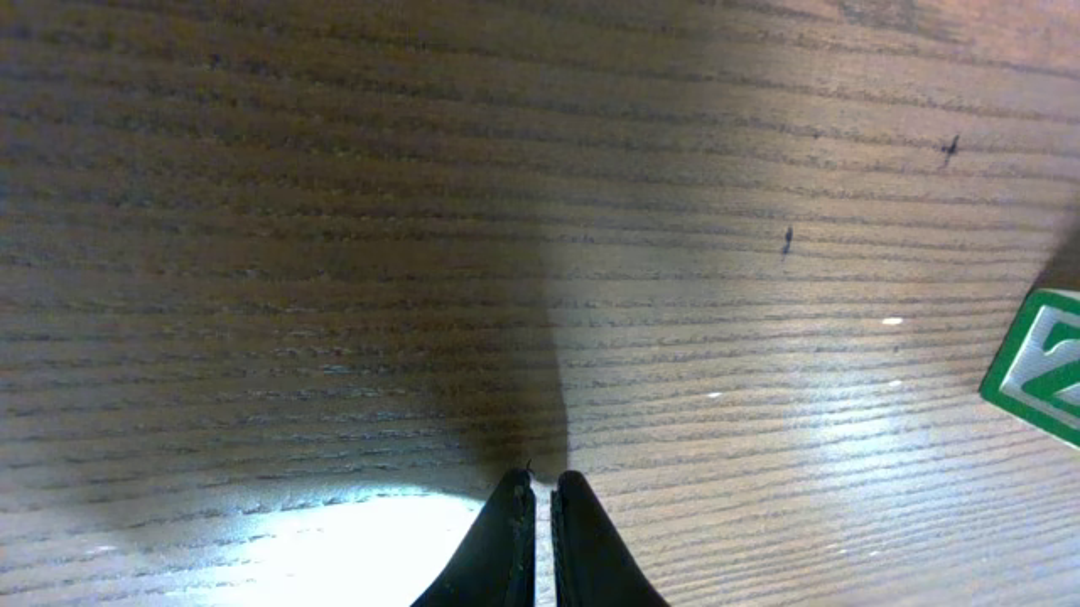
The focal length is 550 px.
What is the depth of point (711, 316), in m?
0.099
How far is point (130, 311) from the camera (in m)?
0.067
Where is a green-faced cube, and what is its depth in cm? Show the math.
Position in the image: (1038, 361)
Opposite edges: (1030, 294), (1030, 422)
Apparent size = 422 − 294 = 128 px
Actual size ≈ 3.0 cm
Depth = focal length × actual size ÷ apparent size = 550 × 3.0 ÷ 128 = 12.9 cm
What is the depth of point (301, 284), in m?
0.073
